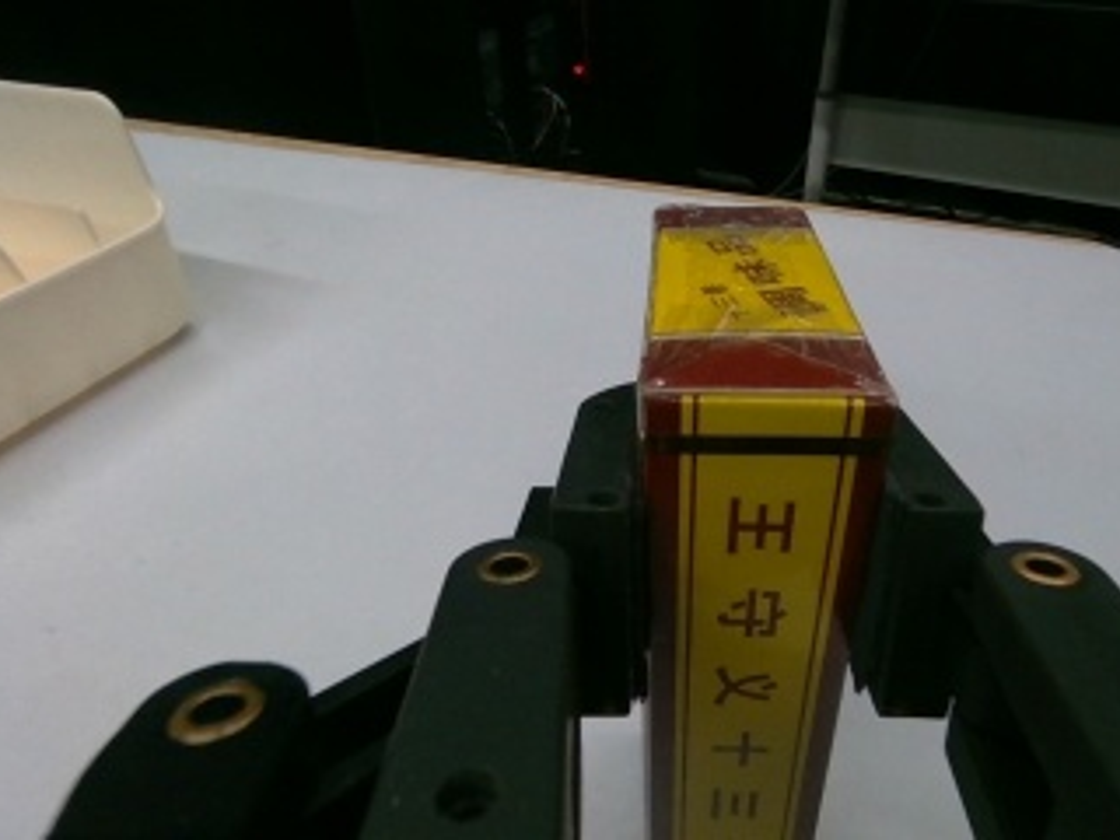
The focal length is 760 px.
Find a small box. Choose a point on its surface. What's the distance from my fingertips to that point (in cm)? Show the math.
Where the fingertips would meet: pixel (721, 444), depth: about 11.0 cm
Small box: pixel (768, 411), depth: about 7.6 cm
Ahead = object depth - fingertip depth = 7.6 - 11.0 = -3.4 cm
Right of the fingertips: about 0.2 cm
Down from the fingertips: about -0.4 cm
Distance = sqrt(ahead^2 + right^2 + down^2) = sqrt((-3.4)^2 + 0.2^2 + (-0.4)^2) = 3.4 cm
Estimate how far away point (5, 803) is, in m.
0.17
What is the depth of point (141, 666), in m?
0.20
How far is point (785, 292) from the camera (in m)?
0.10
